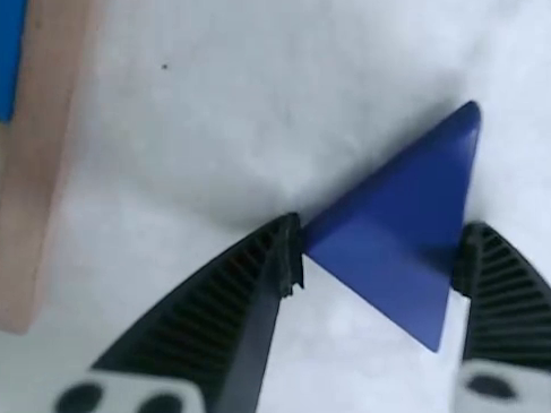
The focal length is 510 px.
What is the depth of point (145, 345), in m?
0.086
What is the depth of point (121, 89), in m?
0.097
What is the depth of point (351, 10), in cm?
8.7
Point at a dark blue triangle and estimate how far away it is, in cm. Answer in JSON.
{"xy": [387, 239], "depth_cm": 10.7}
